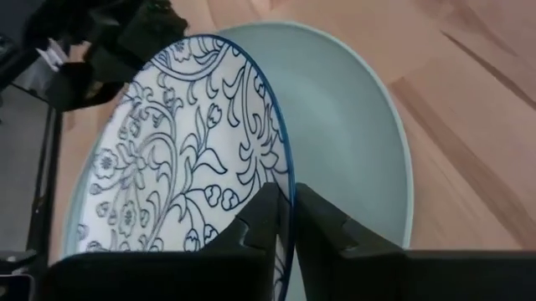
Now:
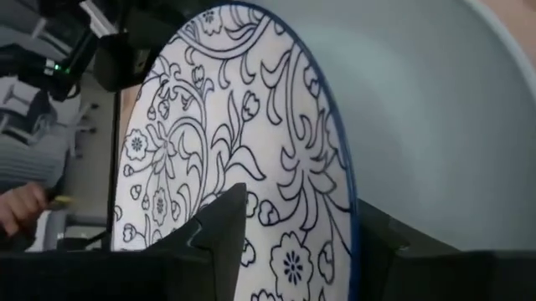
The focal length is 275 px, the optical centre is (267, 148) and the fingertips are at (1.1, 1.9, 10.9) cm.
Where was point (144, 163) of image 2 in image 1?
[113, 180]
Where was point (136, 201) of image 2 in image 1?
[103, 218]
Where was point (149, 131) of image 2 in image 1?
[119, 150]
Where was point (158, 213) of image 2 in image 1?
[126, 225]
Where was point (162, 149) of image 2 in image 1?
[132, 164]
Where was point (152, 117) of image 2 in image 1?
[124, 137]
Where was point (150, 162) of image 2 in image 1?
[119, 179]
